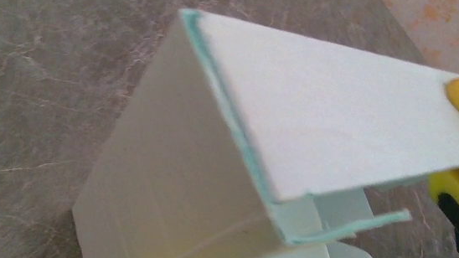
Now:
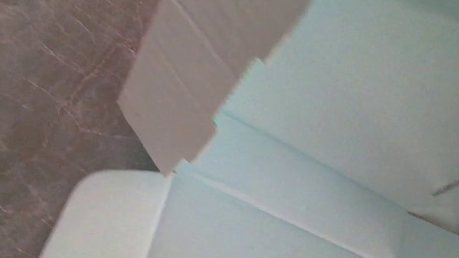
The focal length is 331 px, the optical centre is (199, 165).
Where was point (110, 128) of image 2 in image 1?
[30, 159]
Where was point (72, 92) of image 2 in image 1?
out of view
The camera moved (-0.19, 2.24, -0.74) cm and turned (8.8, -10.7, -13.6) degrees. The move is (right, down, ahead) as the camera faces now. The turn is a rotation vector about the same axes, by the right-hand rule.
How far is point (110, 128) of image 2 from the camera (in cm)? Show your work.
Match in image 1: (30, 159)
Lens distortion: small
Corrected for the turn = (30, 159) rotated by (-8.8, 10.7, 13.6) degrees = (101, 178)
Parallax in y = 178 - 128 = 50 px
Pixels from centre = 178 - 165 = 13 px
Depth = (focal length * move down - pixels from centre * move ahead) / parallax = (331 * 2.24 - 13 * (-0.74)) / 50 = (741.44 - (-9.62)) / 50 = 751.06 / 50 = 15.0 cm
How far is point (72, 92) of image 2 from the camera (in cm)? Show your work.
Match in image 1: out of view, so can't triangulate
Depth by eye ~ 14.6 cm
